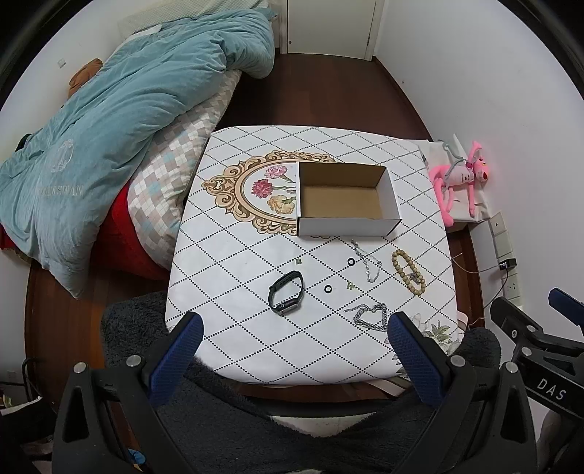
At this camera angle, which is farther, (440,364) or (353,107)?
(353,107)

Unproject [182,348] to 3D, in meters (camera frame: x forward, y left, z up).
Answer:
(0.082, 0.049, -0.044)

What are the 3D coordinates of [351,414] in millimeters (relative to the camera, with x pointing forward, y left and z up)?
(316, -104, -304)

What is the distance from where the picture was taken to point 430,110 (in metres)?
0.986

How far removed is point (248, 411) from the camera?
27.8 centimetres

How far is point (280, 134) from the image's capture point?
19.93 inches

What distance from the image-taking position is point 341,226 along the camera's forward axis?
1.215ft

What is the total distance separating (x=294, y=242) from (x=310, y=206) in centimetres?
8.0

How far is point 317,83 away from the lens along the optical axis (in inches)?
52.85

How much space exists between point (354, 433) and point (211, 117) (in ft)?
2.679

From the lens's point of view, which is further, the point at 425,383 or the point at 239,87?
the point at 239,87

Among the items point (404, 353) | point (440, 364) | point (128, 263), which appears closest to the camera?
point (440, 364)

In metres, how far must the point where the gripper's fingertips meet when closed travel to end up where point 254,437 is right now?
0.257

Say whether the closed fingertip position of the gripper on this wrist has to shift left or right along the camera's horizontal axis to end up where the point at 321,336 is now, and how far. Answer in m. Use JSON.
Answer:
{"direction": "right", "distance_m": 0.045}

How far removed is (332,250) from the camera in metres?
0.400

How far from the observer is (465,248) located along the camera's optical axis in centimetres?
84.3

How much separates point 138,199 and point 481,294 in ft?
4.082

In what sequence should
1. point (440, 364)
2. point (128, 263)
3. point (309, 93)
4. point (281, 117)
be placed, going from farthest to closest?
point (309, 93) → point (281, 117) → point (128, 263) → point (440, 364)

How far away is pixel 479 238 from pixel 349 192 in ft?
2.576

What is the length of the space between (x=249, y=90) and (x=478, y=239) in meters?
1.665

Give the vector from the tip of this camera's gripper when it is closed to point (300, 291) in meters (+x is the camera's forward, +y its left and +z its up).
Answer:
(0.225, -0.010, -0.035)

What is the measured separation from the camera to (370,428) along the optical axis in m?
0.261

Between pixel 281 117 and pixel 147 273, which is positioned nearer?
pixel 147 273

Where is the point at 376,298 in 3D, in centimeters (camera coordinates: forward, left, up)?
(36.9, -14.5, -8.9)

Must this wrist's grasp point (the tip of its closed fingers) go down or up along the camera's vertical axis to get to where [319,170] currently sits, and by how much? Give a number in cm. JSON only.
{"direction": "up", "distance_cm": 18.3}

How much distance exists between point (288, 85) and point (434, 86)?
1007 mm

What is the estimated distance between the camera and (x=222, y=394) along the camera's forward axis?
0.919 feet
